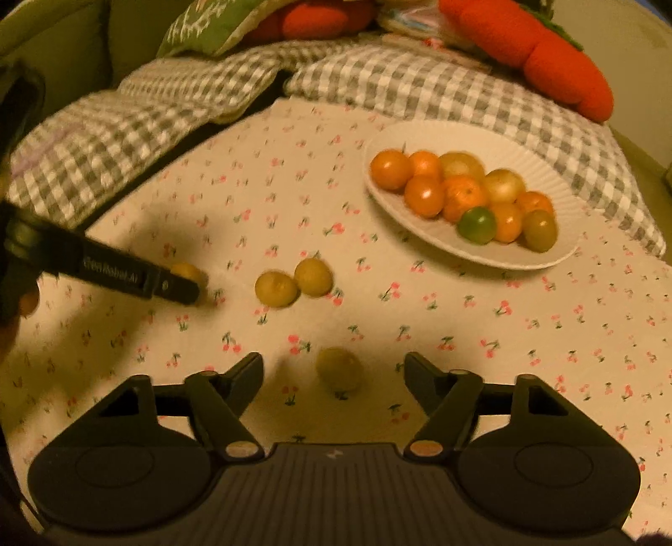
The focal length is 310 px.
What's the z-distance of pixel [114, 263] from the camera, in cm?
Looks like 11.0 centimetres.
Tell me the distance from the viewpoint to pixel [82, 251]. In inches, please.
The depth is 3.7 inches.
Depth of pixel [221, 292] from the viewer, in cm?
About 22.4 centimetres.
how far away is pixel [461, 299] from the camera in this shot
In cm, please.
Looks like 21.6 centimetres.
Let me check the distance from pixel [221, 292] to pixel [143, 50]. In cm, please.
Straight line: 79.8 centimetres.
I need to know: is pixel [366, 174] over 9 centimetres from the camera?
Yes.
